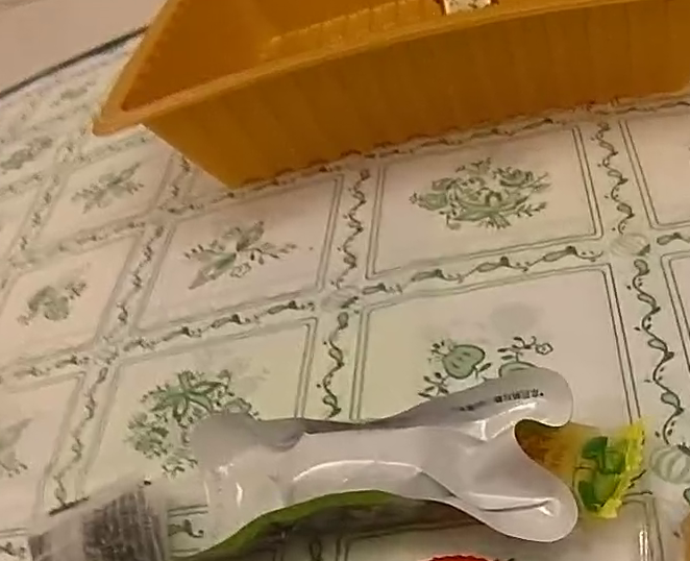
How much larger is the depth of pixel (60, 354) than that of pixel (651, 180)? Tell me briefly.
Roughly 5.1 centimetres.

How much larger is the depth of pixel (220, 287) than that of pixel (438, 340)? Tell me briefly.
Roughly 6.5 centimetres.

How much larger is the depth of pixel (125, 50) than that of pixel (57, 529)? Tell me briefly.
Roughly 39.0 centimetres.

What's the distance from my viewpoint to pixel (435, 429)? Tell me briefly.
Looks like 19.0 centimetres.

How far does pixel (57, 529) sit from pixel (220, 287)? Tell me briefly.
Estimated: 12.2 centimetres.

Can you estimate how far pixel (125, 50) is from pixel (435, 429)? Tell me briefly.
Just about 51.8 centimetres.

